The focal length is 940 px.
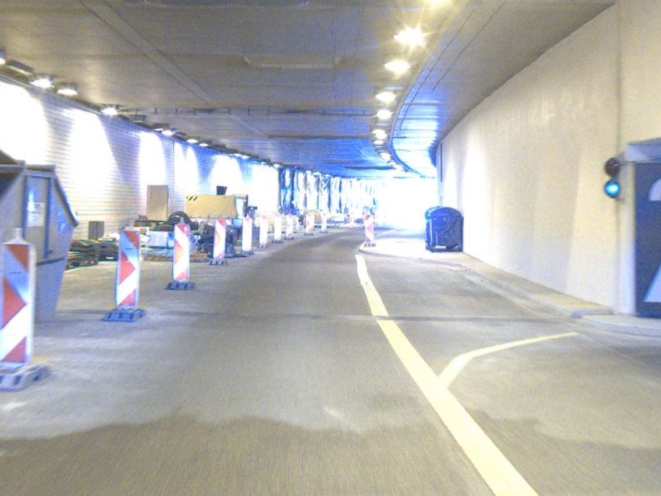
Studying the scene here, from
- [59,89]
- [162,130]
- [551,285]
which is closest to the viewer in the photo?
[551,285]

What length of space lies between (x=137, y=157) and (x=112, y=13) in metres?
20.1

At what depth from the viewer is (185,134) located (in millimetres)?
39711

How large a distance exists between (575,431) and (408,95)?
1745 centimetres

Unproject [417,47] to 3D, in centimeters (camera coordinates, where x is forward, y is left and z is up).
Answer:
(1759, -163, 359)

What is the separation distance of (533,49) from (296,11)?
5.46m

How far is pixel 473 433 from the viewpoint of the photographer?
676 cm

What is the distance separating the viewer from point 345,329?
1218 centimetres

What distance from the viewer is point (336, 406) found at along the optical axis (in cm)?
748

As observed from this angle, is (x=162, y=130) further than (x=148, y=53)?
Yes

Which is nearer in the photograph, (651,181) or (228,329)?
(228,329)

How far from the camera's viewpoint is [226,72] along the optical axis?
21397mm

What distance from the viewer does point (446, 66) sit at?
65.0 feet

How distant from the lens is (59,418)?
22.5 ft

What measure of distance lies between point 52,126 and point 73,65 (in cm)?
481

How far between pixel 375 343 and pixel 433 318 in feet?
9.28

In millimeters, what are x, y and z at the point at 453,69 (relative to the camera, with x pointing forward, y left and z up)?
(20228, -2653, 3666)

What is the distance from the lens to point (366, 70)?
20564mm

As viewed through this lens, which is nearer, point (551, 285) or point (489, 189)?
point (551, 285)

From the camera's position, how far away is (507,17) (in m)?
14.7

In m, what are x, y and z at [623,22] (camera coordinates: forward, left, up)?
(13.59, -4.22, 3.09)

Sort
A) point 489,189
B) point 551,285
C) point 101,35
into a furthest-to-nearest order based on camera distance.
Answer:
point 489,189 → point 551,285 → point 101,35

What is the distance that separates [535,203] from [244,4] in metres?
8.54
